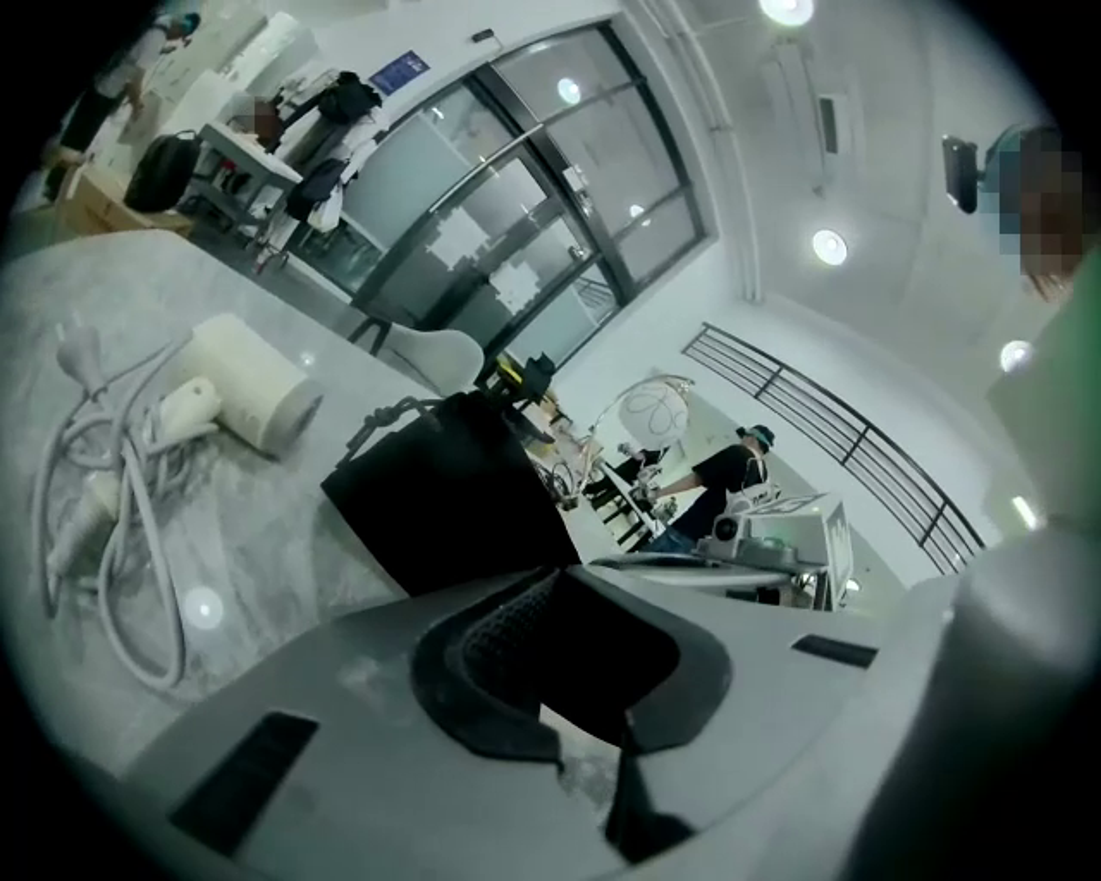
Quick one: depth of the white globe at (x=656, y=412)?
A) 44.2 centimeters B) 23.7 centimeters C) 82.4 centimeters D) 153.8 centimeters
A
how wide would u say the white globe at (x=656, y=412) is
A) 6.1 centimeters B) 40.4 centimeters C) 21.6 centimeters D) 11.5 centimeters
D
